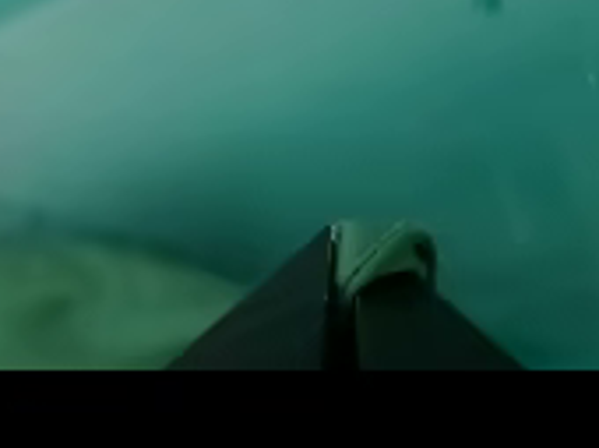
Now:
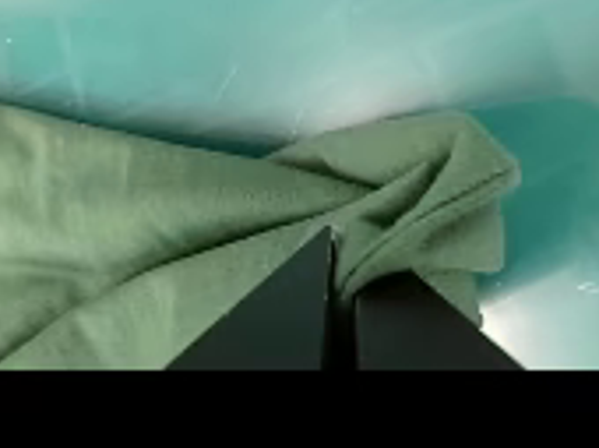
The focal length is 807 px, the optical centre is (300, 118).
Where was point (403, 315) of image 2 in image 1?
on the gripper
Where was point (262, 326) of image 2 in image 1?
on the gripper
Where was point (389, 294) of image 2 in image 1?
on the gripper
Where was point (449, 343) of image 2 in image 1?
on the gripper
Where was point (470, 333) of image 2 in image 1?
on the gripper
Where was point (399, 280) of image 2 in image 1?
on the gripper
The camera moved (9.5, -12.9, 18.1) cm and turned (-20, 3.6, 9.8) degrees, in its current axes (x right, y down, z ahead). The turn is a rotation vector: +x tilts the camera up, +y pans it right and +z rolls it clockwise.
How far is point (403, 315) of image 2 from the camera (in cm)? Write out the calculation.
Same point in image 1: it moves with the camera, so can't triangulate
Depth ≈ 14.5 cm
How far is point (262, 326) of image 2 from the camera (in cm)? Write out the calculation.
Same point in image 1: it moves with the camera, so can't triangulate
Depth ≈ 14.1 cm
